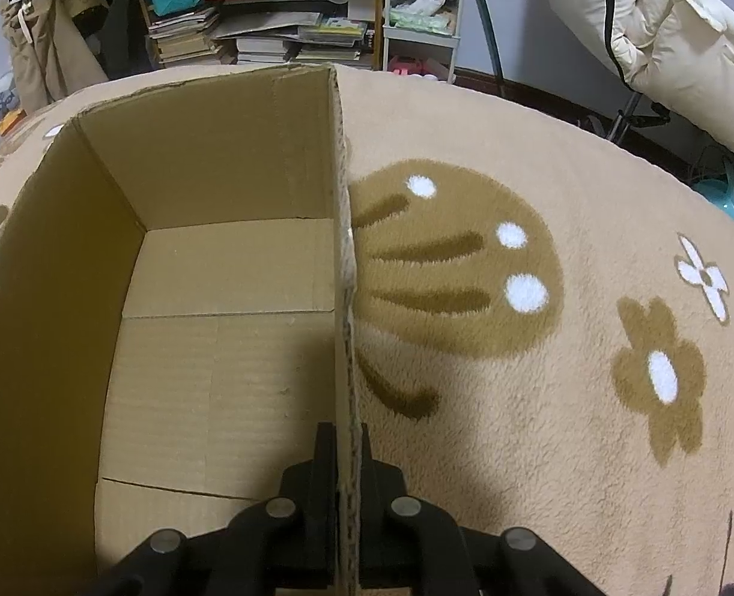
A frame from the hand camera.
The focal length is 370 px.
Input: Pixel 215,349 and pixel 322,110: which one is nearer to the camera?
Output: Pixel 322,110.
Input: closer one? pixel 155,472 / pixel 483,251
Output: Pixel 155,472.
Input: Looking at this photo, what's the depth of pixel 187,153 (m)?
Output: 0.17 metres.
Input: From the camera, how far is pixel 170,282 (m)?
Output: 0.21 metres.
